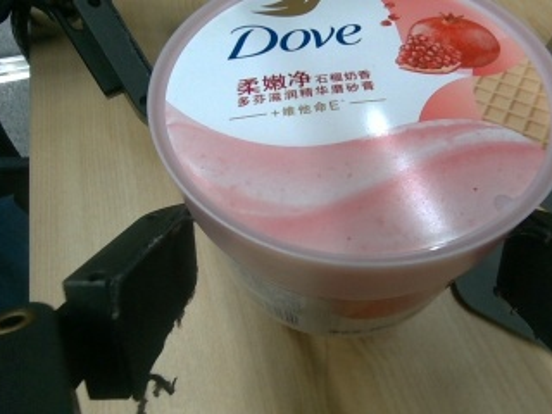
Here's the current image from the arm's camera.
Estimate the distance between the camera and pixel <207, 64>. A rough figure will do. 8 cm
Length of the straight line joining pixel <452, 166> and pixel <504, 30>? A rough figure will do. 4 cm
Now find how far pixel <285, 359> is from pixel <544, 125>. A rough figure will do. 13 cm
Let me know the depth of pixel <285, 359>. A rough figure will do. 16 cm
distance camera pixel <452, 166>
A rough figure will do. 6 cm
What's the camera's distance to pixel <430, 364>? A rough figure will do. 16 cm
Along the viewing direction, how far away is pixel <480, 43>? A rough figure will do. 8 cm
What's the camera's distance to pixel <544, 125>? A rough figure will do. 7 cm
